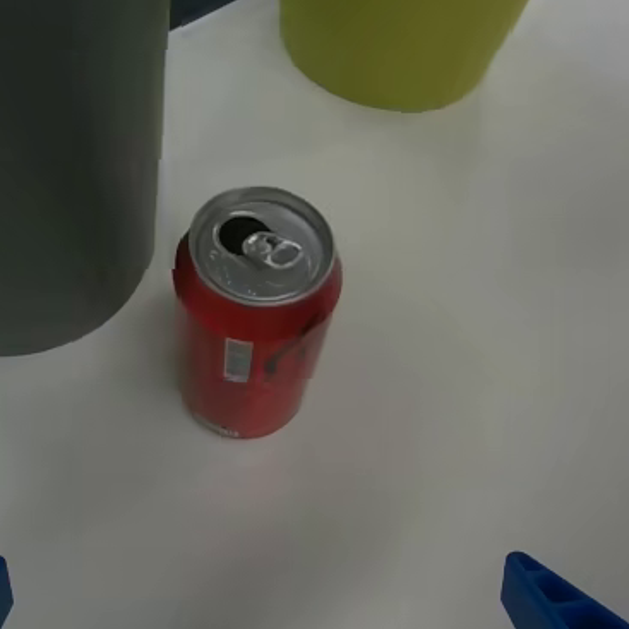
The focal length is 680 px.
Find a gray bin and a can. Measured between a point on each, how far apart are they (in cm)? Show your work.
Gray bin: pixel (7, 83), depth ≈ 19.6 cm
Can: pixel (256, 293), depth ≈ 23.9 cm
Difference across the image ≈ 9.2 cm
Depth difference = 23.9 − 19.6 = 4.3 cm
Distance = √(difference across the image² + depth difference²) = √(9.2² + 4.3²) = 10.2 cm
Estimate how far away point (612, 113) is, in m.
0.48
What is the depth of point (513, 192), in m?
0.44
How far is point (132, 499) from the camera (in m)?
0.32
